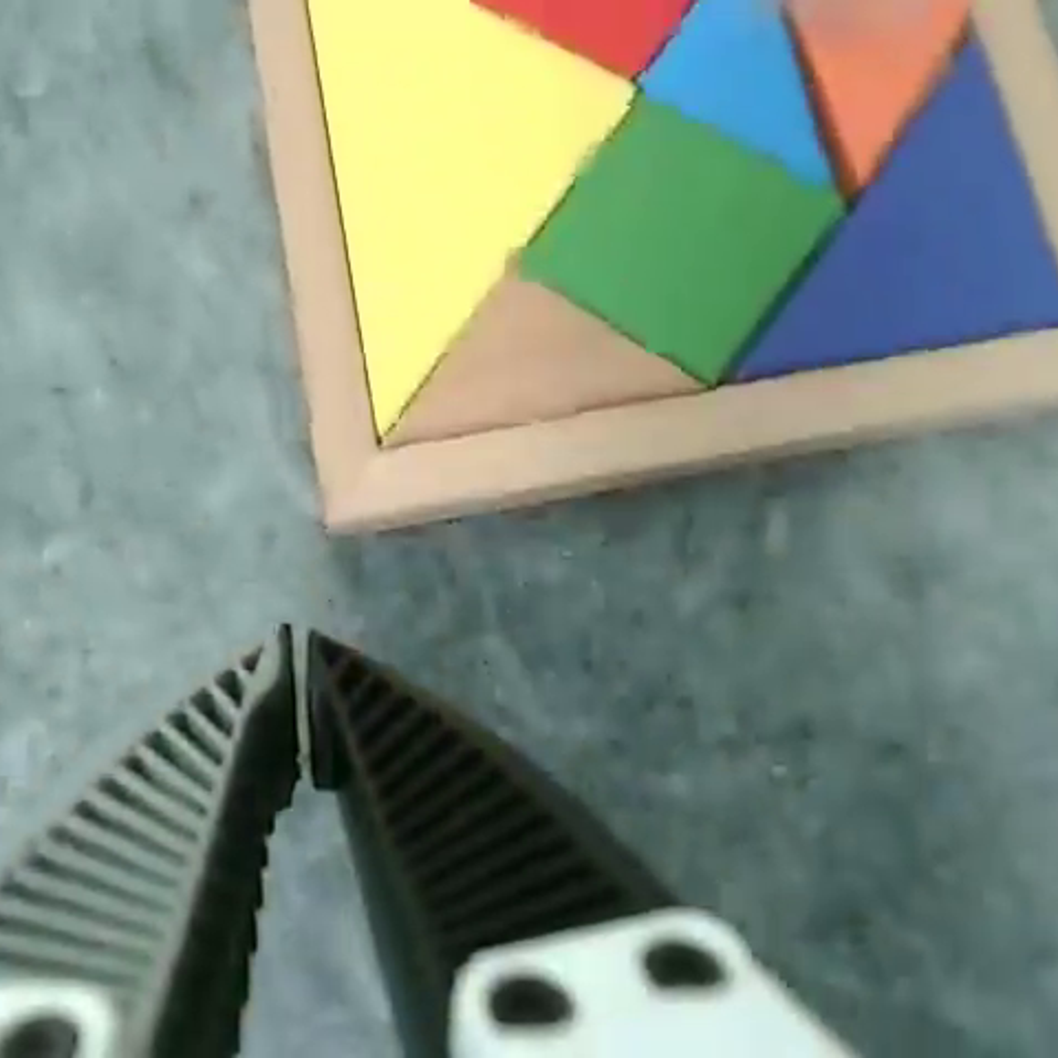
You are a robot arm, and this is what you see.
Q1. Tell me how wide the green square near (x=679, y=232) is. Use cm. Reply in plain English.
A1. To fit around the green square near (x=679, y=232), the fingers should spread 3.5 cm.

Q2. Between the small plain wooden triangle near (x=534, y=358) and the square wooden tray near (x=378, y=486), how far is it in cm? Reply in plain English.
A2. The real-world distance between the square wooden tray near (x=378, y=486) and the small plain wooden triangle near (x=534, y=358) is approximately 3.1 cm.

